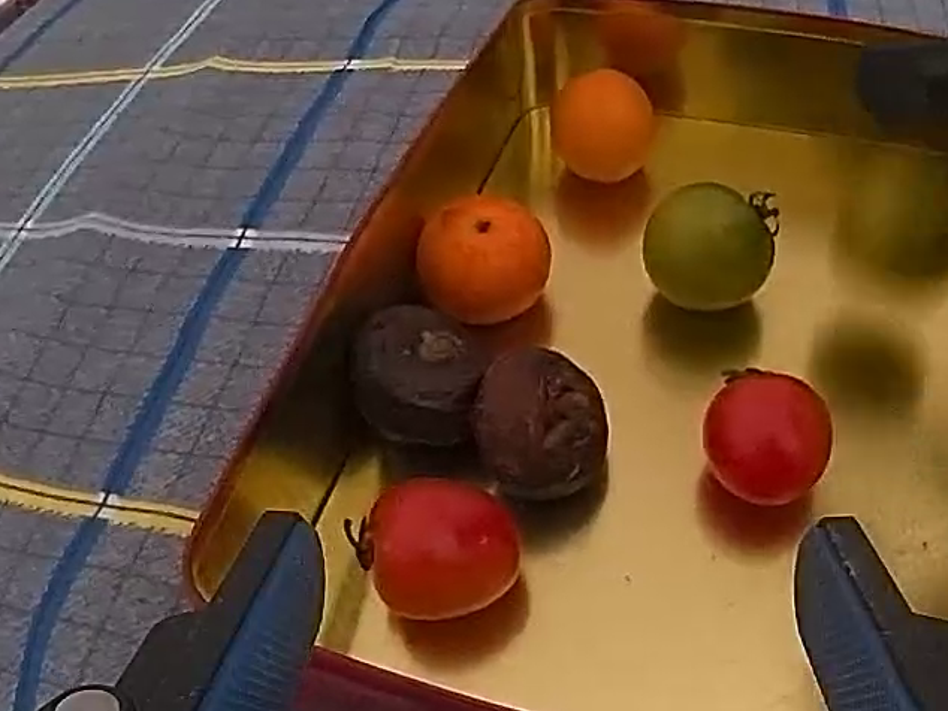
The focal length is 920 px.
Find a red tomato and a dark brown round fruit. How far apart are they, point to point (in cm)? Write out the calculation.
Red tomato: at (761, 433), depth ≈ 20.2 cm
Dark brown round fruit: at (537, 407), depth ≈ 20.8 cm
Gap across the image ≈ 5.1 cm
Depth gap = 20.8 − 20.2 = 0.6 cm
Straight-line distance = √(gap across the image² + depth gap²) = √(5.1² + 0.6²) = 5.1 cm
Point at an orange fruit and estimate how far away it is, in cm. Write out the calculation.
Location: (479, 244)
Opposite edges: (416, 259), (549, 259)
Span in pixels = 549 − 416 = 133 px
Physical span ≈ 3.6 cm
Depth = focal length × physical span ÷ span in pixels = 920 × 3.6 ÷ 133 = 24.9 cm
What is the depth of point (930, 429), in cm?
22.9
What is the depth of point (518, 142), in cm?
31.5
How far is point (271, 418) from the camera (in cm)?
18.9
